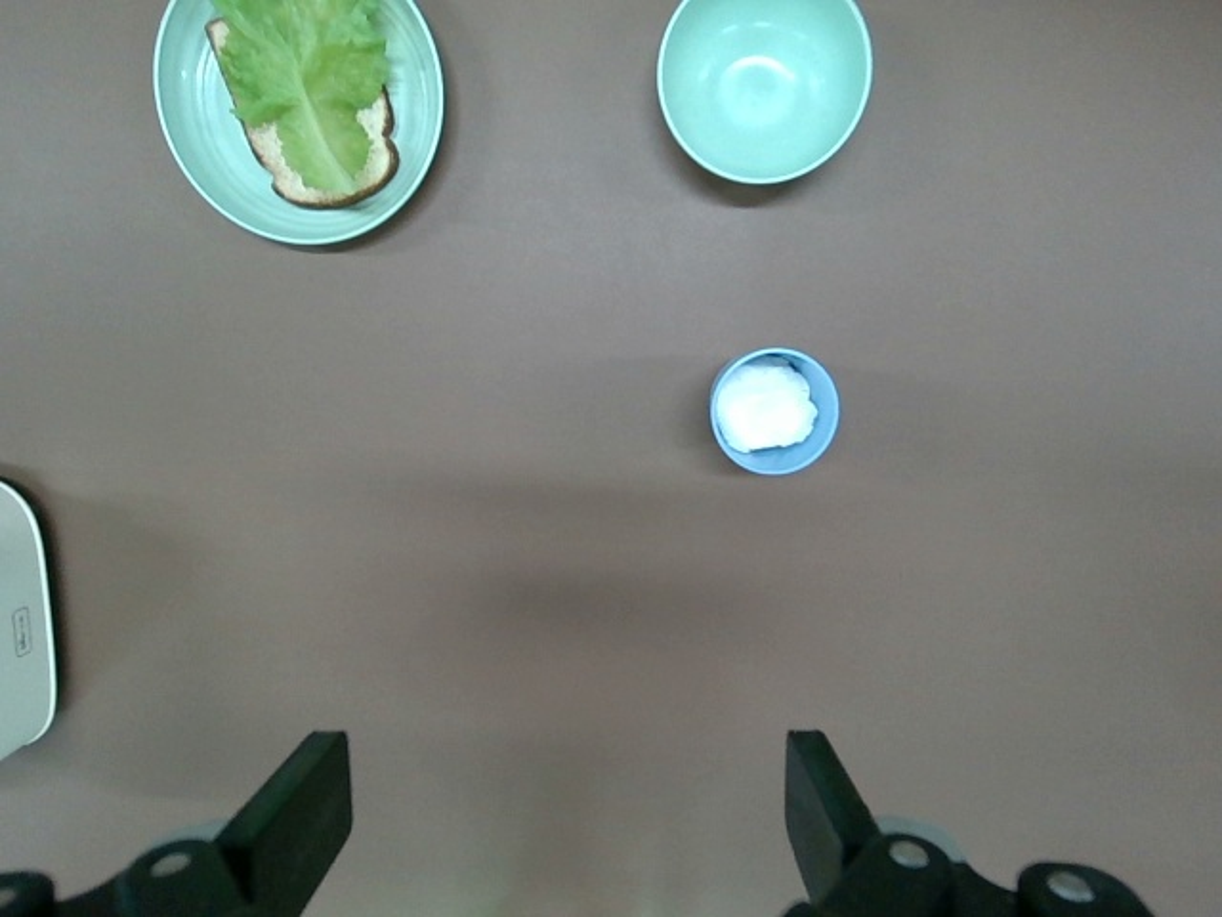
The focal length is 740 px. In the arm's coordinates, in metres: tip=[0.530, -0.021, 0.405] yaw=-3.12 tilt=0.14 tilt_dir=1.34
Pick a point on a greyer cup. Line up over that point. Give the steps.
Greyer cup: pixel (774, 411)
Going straight down, the gripper lands at: (621, 429)
Offset right in the picture: about 0.112 m
Offset up in the picture: about 0.016 m
Picture right, in the arm's axes = (cos(yaw), sin(yaw)) = (cos(-3.12), sin(-3.12)) = (-1.000, -0.022)
Picture up, in the arm's axes = (-sin(yaw), cos(yaw)) = (0.022, -1.000)
Move = offset right * picture right + offset up * picture up = 0.112 * (-1.000, -0.022) + 0.016 * (0.022, -1.000) = (-0.112, -0.018) m
New position = tip + move = (0.530, -0.021) + (-0.112, -0.018) = (0.418, -0.039) m
Length of the move = sqrt((-0.112)^2 + (-0.018)^2) = 0.113 m
Already lined up (within 0.02 m)? 0.113 >= 0.02, so no
